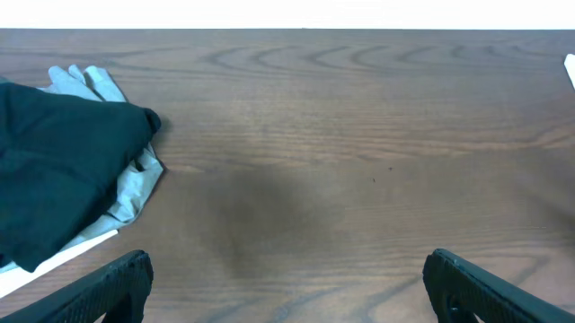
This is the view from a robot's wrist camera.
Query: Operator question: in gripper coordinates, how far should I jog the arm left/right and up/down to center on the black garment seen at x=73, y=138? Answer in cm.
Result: Shift 23.8 cm left and 4.5 cm down.
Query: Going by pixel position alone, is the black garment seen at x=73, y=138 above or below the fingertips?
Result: In the image, the black garment seen at x=73, y=138 is above the fingertips.
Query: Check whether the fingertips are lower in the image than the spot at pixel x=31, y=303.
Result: No.
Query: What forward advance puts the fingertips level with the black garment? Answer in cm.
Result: Around 22.5 cm forward.
